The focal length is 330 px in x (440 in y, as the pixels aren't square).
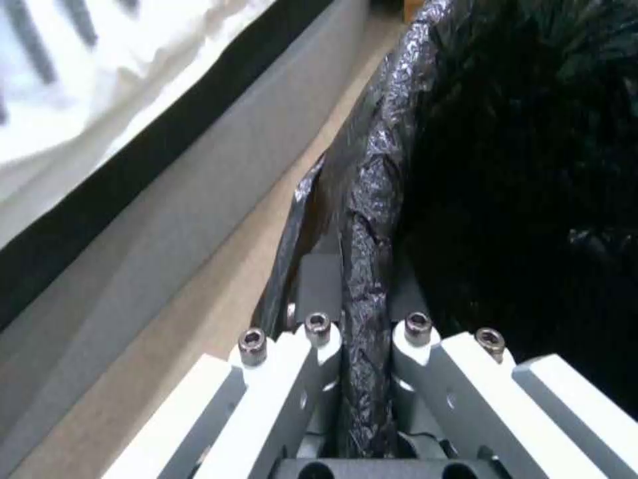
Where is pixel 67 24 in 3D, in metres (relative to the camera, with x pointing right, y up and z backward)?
(-0.247, 0.159, -0.315)

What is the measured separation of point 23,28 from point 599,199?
44.8 centimetres

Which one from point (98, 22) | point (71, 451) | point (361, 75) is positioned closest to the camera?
point (98, 22)

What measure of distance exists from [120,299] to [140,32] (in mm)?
313

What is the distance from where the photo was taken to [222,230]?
0.668m

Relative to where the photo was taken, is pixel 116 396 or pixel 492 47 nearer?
pixel 492 47

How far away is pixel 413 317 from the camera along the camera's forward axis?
94mm

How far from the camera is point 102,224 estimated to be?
1.416ft

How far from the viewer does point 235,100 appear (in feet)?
2.062

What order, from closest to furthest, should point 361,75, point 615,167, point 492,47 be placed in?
point 492,47 → point 615,167 → point 361,75

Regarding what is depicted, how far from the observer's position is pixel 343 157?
13.0 centimetres

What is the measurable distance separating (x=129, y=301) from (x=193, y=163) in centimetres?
20.2

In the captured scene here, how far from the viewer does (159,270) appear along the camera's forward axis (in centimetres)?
57.1

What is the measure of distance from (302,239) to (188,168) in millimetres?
476

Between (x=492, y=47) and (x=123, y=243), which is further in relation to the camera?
(x=123, y=243)

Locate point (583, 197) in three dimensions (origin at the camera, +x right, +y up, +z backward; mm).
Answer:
(142, 18, -174)

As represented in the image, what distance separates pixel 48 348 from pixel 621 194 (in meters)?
0.620

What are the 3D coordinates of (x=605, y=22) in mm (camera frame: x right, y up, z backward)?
(121, 70, -137)

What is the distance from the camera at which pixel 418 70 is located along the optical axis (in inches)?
4.40

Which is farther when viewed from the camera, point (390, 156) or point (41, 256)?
point (41, 256)

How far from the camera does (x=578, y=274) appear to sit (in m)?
0.191

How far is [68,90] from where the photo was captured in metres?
0.321

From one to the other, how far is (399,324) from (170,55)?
430 mm
